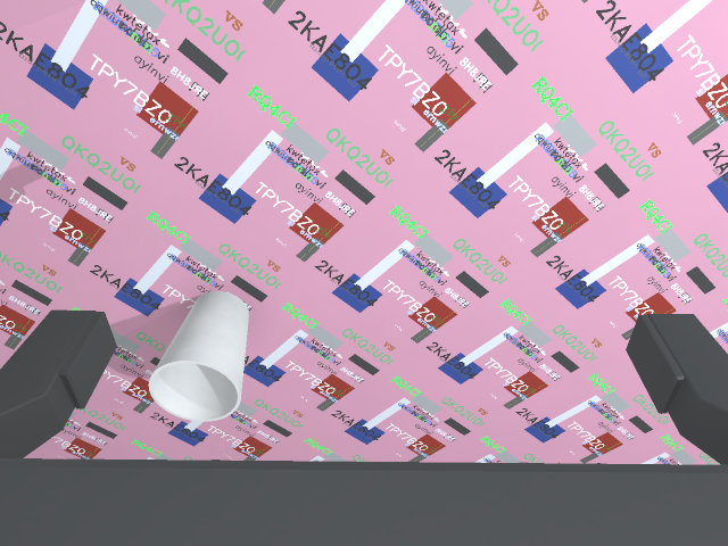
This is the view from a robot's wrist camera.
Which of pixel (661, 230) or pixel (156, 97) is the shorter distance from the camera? Pixel (156, 97) is closest.
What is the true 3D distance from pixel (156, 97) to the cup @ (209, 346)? Approximately 8.5 in.
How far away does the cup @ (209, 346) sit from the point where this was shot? Estimated at 19.6 in.
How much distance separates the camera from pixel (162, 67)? It's 17.2 in away.
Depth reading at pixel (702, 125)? Somewhere near 18.1 in.
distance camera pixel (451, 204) Somewhere near 20.0 in.
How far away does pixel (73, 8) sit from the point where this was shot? It's roughly 16.2 in from the lens.
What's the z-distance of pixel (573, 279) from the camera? Around 21.9 in.
